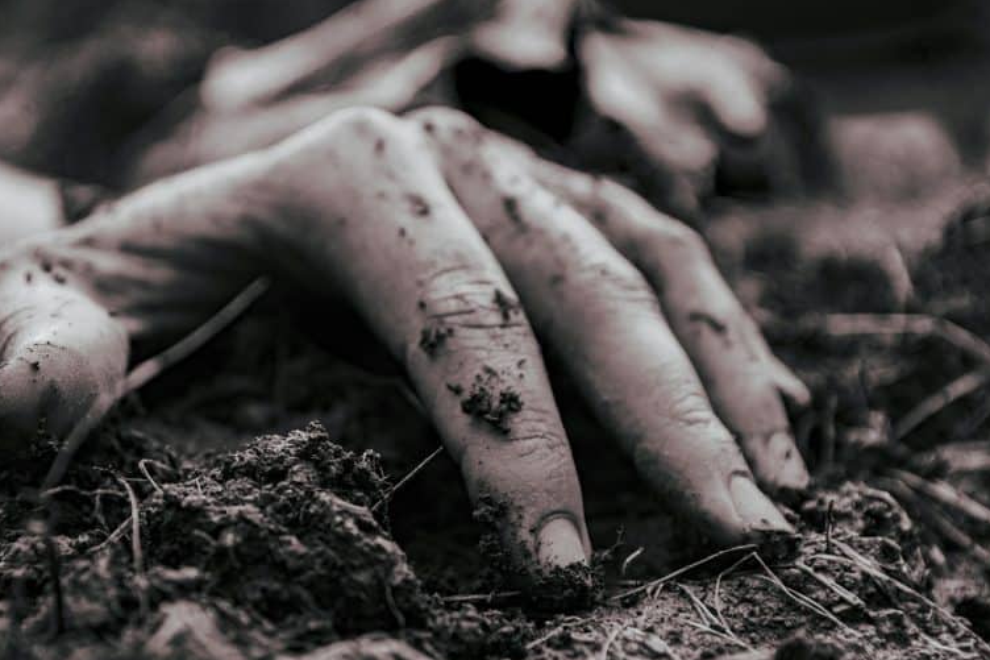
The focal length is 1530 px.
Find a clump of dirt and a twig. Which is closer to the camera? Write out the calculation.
Clump of dirt: at (291, 534), depth: about 19.4 cm
Twig: at (152, 372), depth: about 26.3 cm
Compare the depths: 19.4 < 26.3
Closer to the camera: clump of dirt
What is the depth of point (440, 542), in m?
0.231
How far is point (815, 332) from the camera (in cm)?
32.4
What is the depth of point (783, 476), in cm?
24.3
